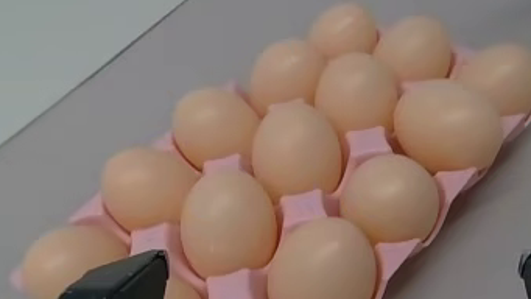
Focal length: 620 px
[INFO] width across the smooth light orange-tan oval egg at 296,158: 38 mm
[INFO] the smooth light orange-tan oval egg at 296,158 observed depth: 259 mm
